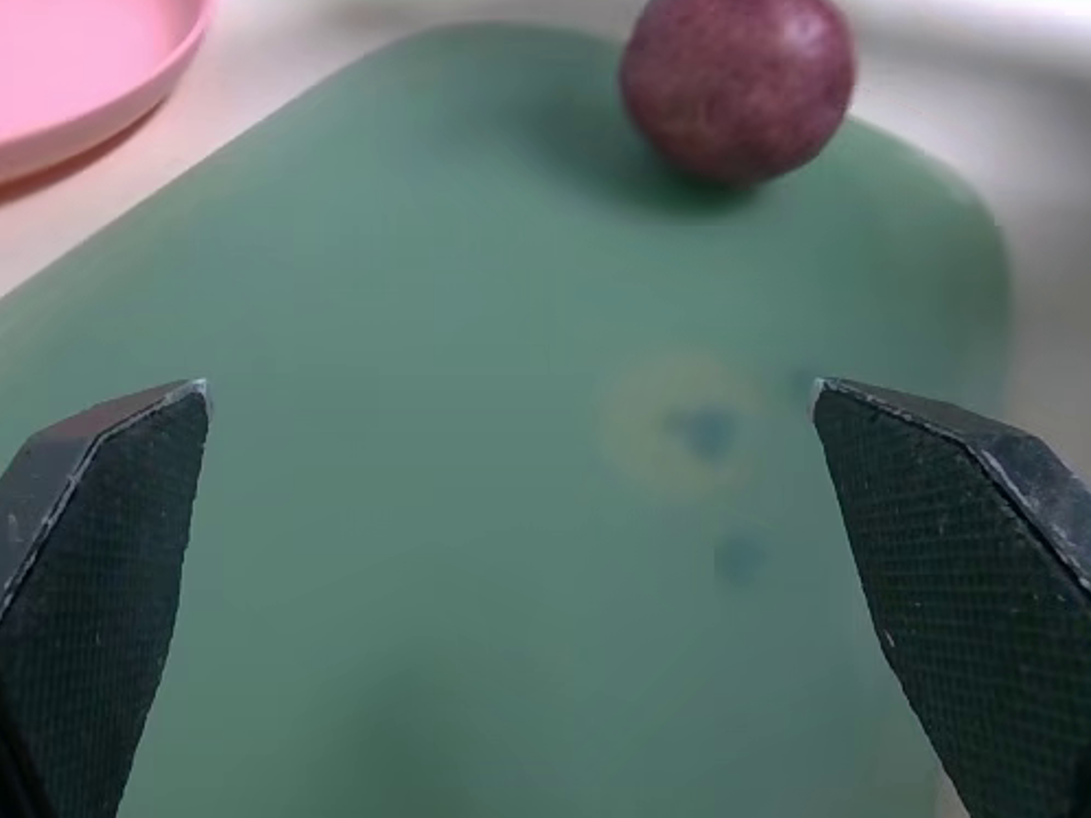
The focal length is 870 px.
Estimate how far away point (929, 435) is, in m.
0.079
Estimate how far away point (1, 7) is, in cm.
30.9
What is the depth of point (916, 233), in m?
0.246
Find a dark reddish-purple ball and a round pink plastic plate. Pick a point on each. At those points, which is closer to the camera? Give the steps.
Dark reddish-purple ball: at (737, 73), depth ≈ 21.8 cm
Round pink plastic plate: at (51, 51), depth ≈ 29.1 cm
Comparison: 21.8 < 29.1
Answer: dark reddish-purple ball
